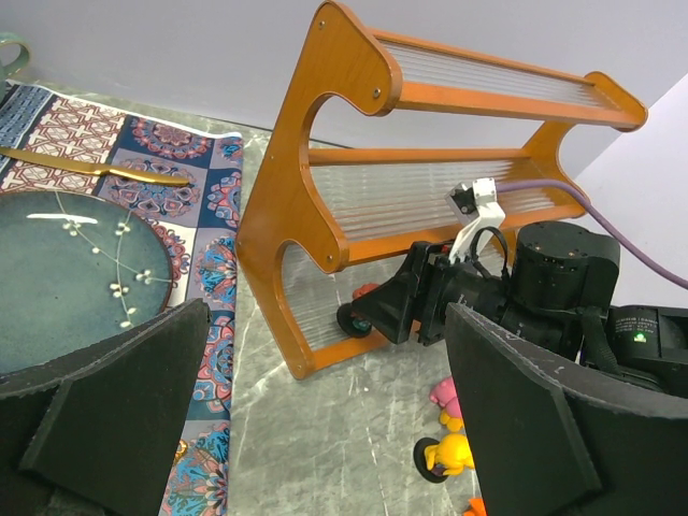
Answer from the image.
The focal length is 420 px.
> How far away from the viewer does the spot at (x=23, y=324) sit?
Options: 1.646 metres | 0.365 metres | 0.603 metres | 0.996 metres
0.365 metres
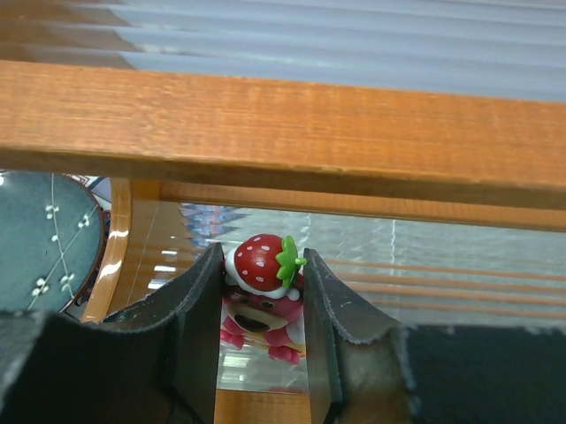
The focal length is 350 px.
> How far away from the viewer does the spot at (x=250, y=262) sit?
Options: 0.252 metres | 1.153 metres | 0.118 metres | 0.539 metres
0.118 metres
